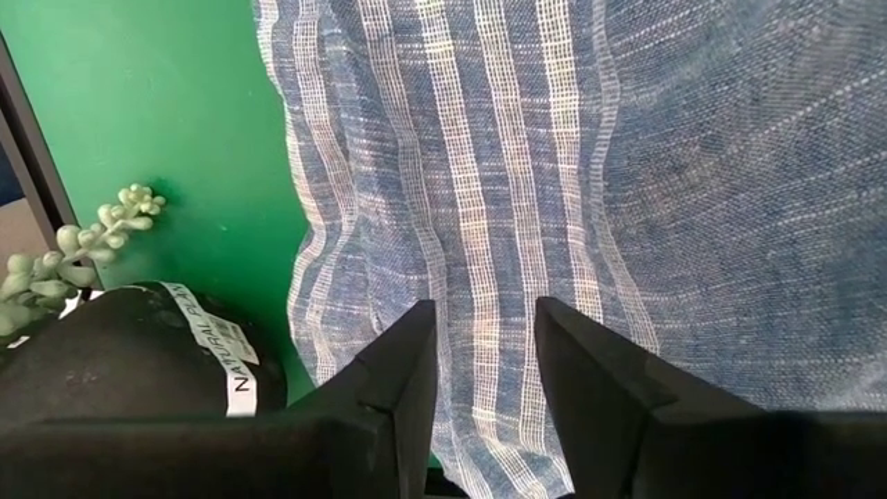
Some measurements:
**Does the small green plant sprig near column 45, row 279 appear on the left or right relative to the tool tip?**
I'd say left.

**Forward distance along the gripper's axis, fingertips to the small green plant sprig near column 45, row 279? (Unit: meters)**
I'd say 0.055 meters.

